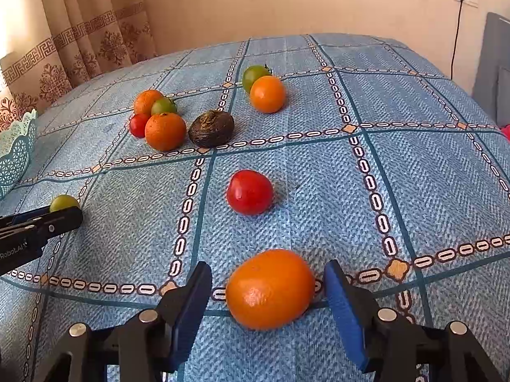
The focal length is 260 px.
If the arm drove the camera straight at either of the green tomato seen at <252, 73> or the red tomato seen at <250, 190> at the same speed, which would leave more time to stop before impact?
the green tomato

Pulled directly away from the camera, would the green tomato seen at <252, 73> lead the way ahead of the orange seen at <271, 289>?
yes

